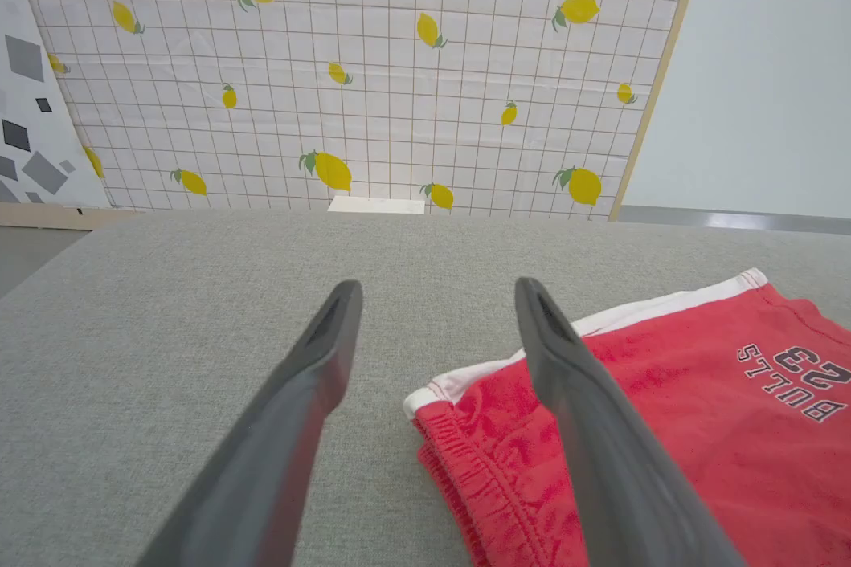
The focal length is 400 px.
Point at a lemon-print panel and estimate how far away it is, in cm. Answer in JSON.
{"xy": [362, 93], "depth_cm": 81.1}
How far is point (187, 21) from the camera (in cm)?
73.9
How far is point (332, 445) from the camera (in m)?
0.202
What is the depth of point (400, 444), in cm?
20.3
